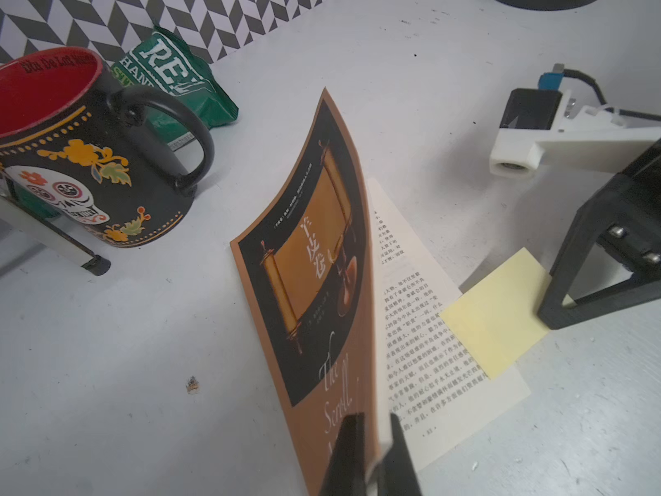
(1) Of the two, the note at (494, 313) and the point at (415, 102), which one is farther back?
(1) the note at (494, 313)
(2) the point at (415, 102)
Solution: 2
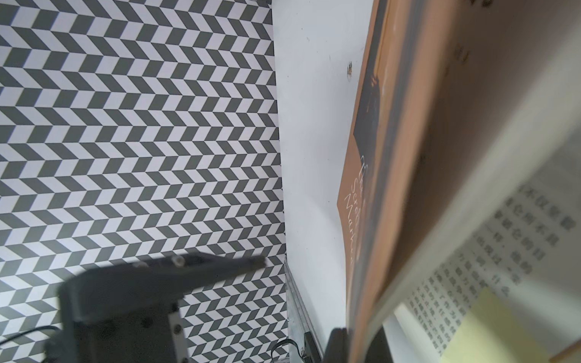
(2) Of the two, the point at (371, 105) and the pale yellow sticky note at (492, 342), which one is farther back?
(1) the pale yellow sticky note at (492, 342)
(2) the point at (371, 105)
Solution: 2
